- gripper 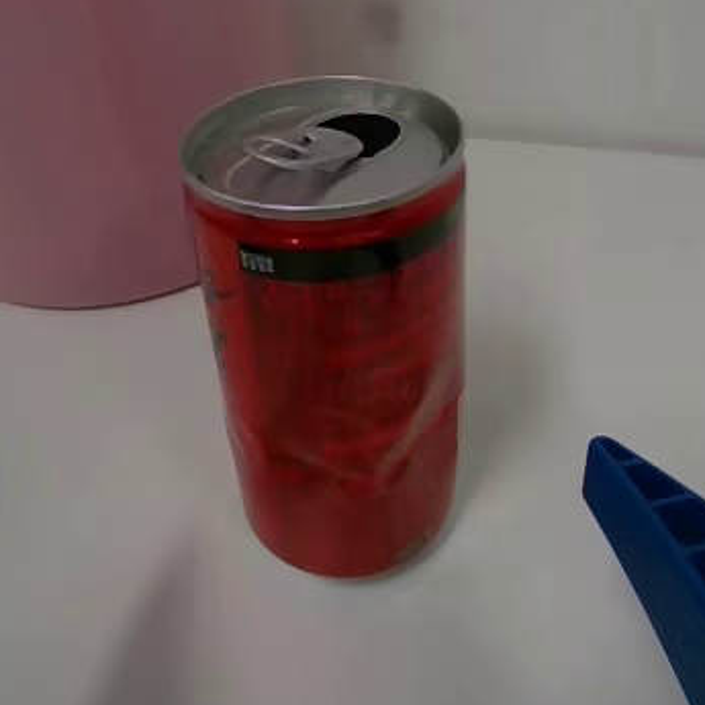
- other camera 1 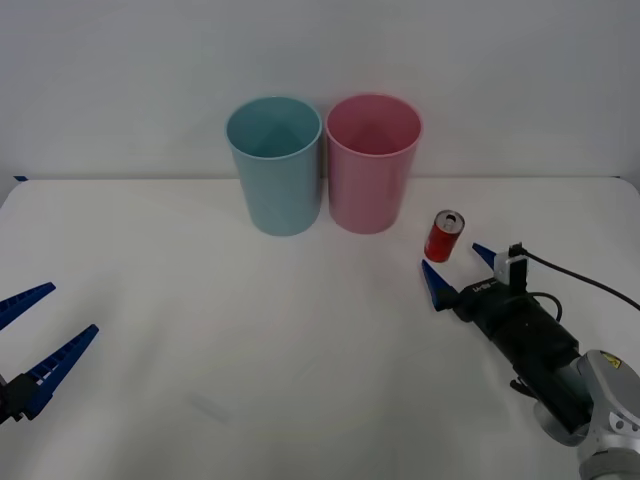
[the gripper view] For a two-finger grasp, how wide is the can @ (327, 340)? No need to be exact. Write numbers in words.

five centimetres

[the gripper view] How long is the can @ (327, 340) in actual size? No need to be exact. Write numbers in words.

eleven centimetres

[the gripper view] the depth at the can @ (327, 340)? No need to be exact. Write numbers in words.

fourteen centimetres

